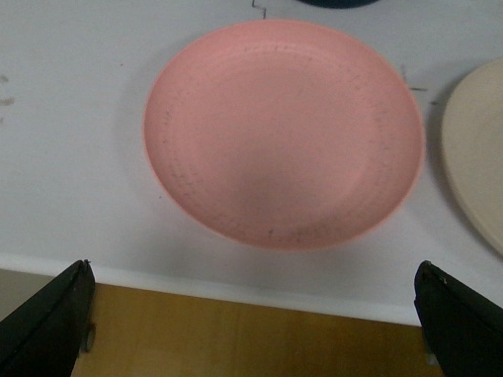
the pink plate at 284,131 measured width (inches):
8.7
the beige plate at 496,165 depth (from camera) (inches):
12.5
